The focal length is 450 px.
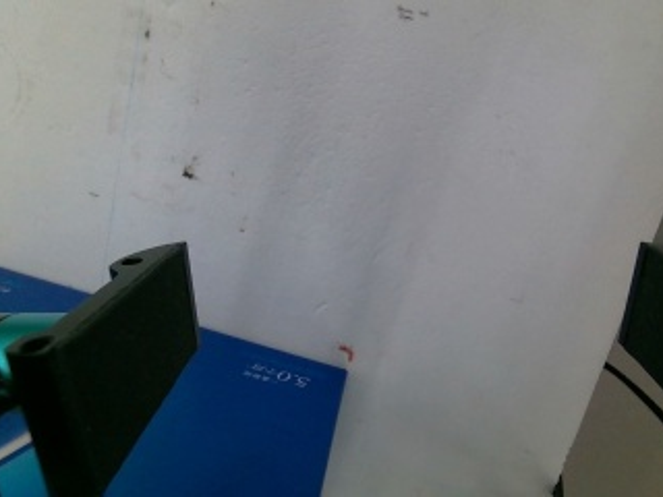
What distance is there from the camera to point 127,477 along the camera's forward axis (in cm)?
16.1

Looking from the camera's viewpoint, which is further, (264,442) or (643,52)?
(643,52)

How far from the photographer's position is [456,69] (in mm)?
229

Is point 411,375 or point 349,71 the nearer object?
point 349,71

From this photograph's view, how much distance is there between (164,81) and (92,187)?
0.243 ft

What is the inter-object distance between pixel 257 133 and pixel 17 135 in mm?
138

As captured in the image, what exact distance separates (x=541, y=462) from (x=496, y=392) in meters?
0.05

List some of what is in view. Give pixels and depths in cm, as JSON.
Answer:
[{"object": "blue box", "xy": [231, 425], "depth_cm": 19.7}]

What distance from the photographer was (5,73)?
0.861ft

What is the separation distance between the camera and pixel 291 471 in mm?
179

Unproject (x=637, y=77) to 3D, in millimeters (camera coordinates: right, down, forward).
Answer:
(157, -88, 217)

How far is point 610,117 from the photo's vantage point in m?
0.22

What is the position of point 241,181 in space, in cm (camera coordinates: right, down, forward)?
(-4.9, -3.7, 25.5)

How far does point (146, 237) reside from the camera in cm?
26.9

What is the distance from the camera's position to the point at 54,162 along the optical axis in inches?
10.55

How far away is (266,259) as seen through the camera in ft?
0.86

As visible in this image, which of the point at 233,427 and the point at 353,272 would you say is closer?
the point at 233,427

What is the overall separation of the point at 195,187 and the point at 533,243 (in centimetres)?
19.0
